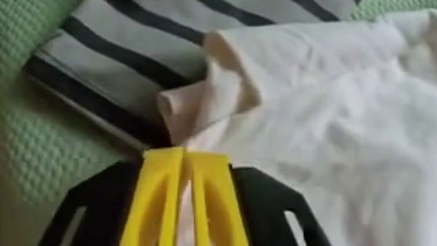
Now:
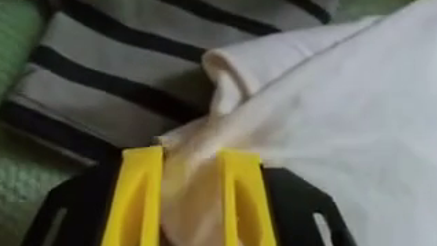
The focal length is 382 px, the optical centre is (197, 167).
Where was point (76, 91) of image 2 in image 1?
[92, 57]
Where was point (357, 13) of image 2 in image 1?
[373, 19]
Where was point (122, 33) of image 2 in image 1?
[140, 14]
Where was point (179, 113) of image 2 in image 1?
[175, 83]
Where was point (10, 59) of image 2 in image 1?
[47, 25]
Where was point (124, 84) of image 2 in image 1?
[133, 56]
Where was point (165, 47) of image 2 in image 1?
[175, 30]
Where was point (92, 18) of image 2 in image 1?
out of view
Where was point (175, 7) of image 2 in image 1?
out of view
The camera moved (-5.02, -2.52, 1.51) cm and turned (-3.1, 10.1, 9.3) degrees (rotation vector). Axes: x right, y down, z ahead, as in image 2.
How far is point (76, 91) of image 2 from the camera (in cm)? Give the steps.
In image 1: (92, 57)
Lens distortion: too large to triangulate
Estimated depth ~ 18.3 cm
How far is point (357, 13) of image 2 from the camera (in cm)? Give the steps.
In image 1: (373, 19)
Lens distortion: too large to triangulate
Estimated depth ~ 24.0 cm
